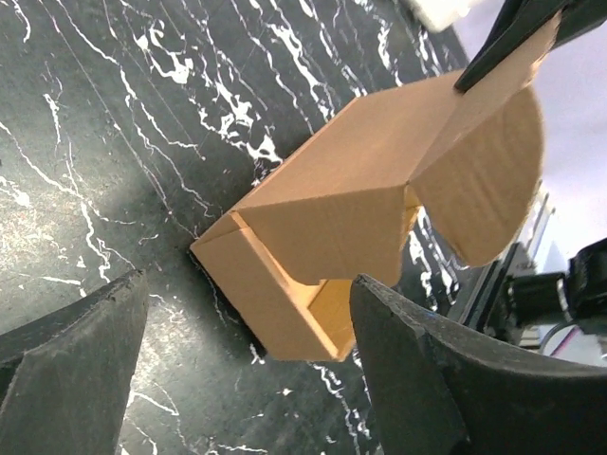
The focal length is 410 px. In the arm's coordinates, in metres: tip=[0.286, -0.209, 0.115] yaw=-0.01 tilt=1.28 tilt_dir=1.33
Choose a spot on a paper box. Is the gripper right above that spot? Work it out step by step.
Paper box: pixel (461, 142)
Spot straight below the gripper: (138, 309)
Gap right in the image ~ 0.032 m
Gap up in the image ~ 0.035 m
Image right, in the arm's axes = (cos(yaw), sin(yaw)) = (cos(-0.01), sin(-0.01)) = (1.000, -0.010)
Image up, in the arm's axes = (-sin(yaw), cos(yaw)) = (0.010, 1.000)
Move = gap right * image right + gap up * image up = 0.032 * (1.000, -0.010) + 0.035 * (0.010, 1.000) = (0.032, 0.035) m
Goal = tip + move = (0.286, -0.209) + (0.032, 0.035) = (0.318, -0.174) m
Distance to move = sqrt(0.032**2 + 0.035**2) = 0.047 m
Lined up (within 0.02 m)? 0.047 >= 0.02, so no
